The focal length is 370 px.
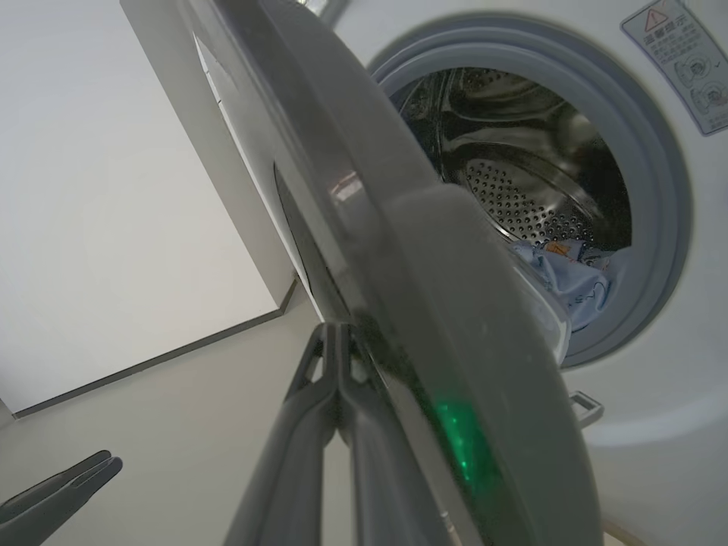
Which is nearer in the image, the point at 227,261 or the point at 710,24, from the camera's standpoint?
the point at 710,24

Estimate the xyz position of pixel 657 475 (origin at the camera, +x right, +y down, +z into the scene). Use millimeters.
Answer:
(233, 162, 311)

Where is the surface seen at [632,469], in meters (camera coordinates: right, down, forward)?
(0.221, 0.163, 0.324)

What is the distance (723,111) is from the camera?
19.5cm

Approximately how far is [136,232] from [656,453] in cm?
173.1

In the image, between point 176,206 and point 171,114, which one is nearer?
point 171,114

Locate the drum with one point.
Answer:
[522,190]

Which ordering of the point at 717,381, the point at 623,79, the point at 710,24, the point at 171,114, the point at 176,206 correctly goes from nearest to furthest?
1. the point at 710,24
2. the point at 623,79
3. the point at 717,381
4. the point at 171,114
5. the point at 176,206

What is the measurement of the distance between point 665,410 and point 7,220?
77.41 inches

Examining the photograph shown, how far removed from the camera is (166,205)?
1.461m

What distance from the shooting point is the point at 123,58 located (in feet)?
3.942

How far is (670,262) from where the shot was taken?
0.806ft

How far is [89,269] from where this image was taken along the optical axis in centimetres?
148.6

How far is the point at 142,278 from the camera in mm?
1575

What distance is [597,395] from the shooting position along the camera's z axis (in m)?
0.330

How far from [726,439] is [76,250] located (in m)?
1.905

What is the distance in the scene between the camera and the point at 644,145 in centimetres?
22.4

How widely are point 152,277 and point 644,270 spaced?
5.730ft
